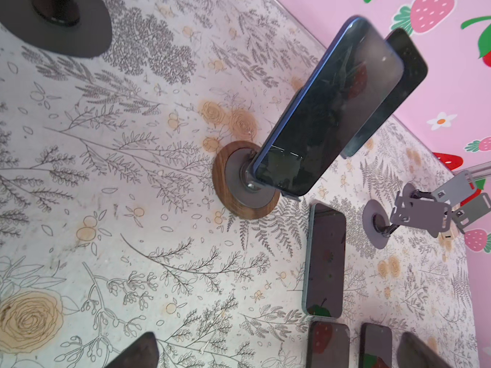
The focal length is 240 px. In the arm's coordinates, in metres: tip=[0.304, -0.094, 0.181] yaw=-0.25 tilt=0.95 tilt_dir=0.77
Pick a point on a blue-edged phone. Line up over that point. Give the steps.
Blue-edged phone: pixel (358, 72)
Spot straight below the gripper: (166, 312)
Gap right in the image ≈ 0.085 m
Gap up in the image ≈ 0.173 m
Image right, in the arm's axes = (cos(yaw), sin(yaw)) = (cos(-0.25), sin(-0.25)) = (0.969, -0.247)
Image up, in the arm's axes = (-sin(yaw), cos(yaw)) = (0.247, 0.969)
Move = gap right × image right + gap up × image up = 0.085 × (0.969, -0.247) + 0.173 × (0.247, 0.969) = (0.125, 0.147) m
Target = tip + move = (0.304, -0.094) + (0.125, 0.147) = (0.429, 0.053) m
Distance to move = √(0.125² + 0.147²) = 0.193 m
Already lined up (within 0.02 m)? 0.193 ≥ 0.02, so no
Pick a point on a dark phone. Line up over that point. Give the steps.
Dark phone: pixel (329, 337)
Spot straight below the gripper: (166, 312)
Gap right in the image ≈ 0.206 m
Gap up in the image ≈ -0.041 m
Image right, in the arm's axes = (cos(yaw), sin(yaw)) = (cos(-0.25), sin(-0.25)) = (0.969, -0.247)
Image up, in the arm's axes = (-sin(yaw), cos(yaw)) = (0.247, 0.969)
Move = gap right × image right + gap up × image up = 0.206 × (0.969, -0.247) + (-0.041) × (0.247, 0.969) = (0.189, -0.091) m
Target = tip + move = (0.304, -0.094) + (0.189, -0.091) = (0.493, -0.185) m
Distance to move = √(0.189² + (-0.091)²) = 0.210 m
Already lined up (within 0.02 m)? 0.210 ≥ 0.02, so no
